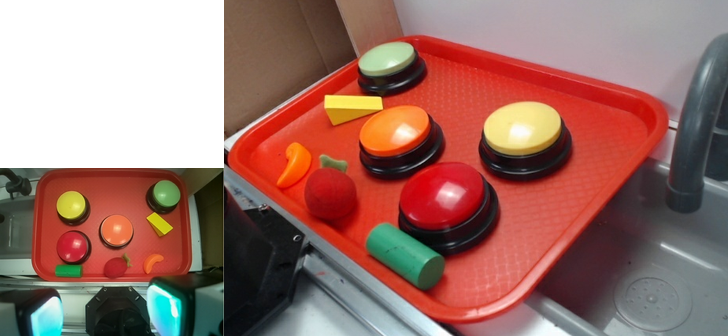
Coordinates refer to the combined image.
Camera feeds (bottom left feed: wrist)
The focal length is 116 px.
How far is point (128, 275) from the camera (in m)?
0.288
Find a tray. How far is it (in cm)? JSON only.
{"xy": [38, 221], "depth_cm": 28.7}
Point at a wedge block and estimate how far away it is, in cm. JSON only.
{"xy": [159, 223], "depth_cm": 28.4}
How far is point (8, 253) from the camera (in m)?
0.291
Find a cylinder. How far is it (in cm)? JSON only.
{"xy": [69, 270], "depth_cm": 26.4}
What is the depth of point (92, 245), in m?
0.292
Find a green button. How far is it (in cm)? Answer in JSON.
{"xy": [166, 193], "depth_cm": 27.0}
